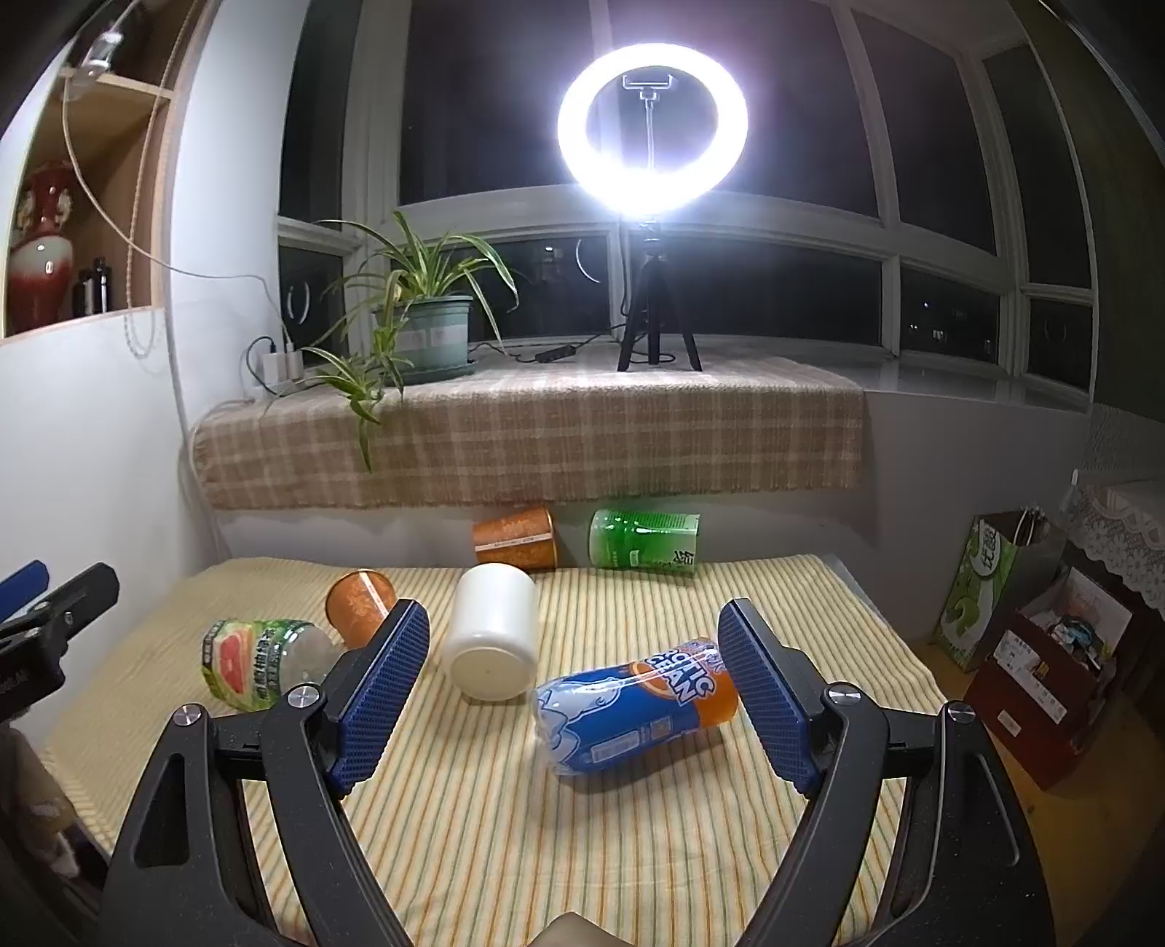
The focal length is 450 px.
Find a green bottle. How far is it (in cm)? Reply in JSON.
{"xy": [625, 540], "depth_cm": 46.2}
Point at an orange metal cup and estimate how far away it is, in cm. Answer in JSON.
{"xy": [519, 540], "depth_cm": 46.2}
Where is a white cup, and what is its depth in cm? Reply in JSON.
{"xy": [491, 642], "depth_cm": 28.6}
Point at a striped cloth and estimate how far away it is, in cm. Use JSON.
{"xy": [665, 849], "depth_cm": 18.8}
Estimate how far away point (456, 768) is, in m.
0.249
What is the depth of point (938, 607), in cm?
58.0
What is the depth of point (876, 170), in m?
0.935
